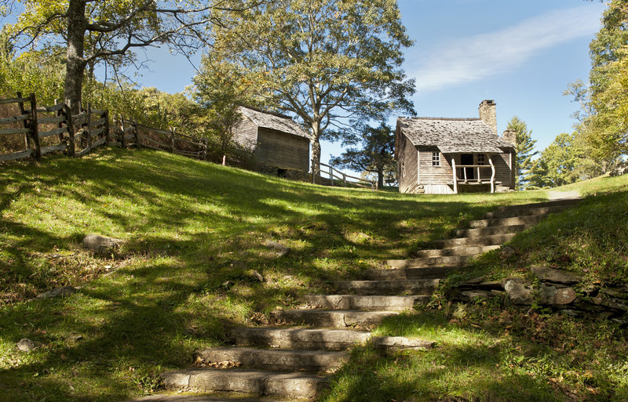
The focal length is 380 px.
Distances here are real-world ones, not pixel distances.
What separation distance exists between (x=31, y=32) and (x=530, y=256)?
65.0ft

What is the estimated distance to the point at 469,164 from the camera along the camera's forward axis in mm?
32031

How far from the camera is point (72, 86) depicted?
14.0 m

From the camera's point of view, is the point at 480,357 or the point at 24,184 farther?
the point at 24,184

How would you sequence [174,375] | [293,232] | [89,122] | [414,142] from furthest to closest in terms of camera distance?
1. [414,142]
2. [89,122]
3. [293,232]
4. [174,375]

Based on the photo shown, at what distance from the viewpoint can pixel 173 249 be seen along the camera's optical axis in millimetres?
7844

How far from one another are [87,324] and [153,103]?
93.7 ft

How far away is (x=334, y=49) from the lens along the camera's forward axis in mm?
34375

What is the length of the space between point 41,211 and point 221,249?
415 centimetres

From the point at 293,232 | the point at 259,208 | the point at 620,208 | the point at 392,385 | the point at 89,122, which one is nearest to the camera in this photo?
the point at 392,385

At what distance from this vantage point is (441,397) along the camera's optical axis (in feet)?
11.1

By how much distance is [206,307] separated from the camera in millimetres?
5789

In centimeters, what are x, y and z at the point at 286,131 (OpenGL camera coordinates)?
(-248, 622, -3397)

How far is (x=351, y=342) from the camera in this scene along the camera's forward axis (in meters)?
4.73

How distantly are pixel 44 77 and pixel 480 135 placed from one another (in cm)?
2997

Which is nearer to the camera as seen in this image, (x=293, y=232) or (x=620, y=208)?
(x=620, y=208)

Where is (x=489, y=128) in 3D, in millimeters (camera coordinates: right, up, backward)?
(15105, 6218, -32844)

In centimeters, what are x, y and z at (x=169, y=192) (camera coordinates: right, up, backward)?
(-440, 26, -1160)

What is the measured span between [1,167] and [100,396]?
8950 millimetres

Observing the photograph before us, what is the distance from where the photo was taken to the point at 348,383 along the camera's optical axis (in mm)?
3744

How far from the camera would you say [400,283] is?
244 inches

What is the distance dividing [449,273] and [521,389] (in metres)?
2.89

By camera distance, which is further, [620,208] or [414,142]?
[414,142]
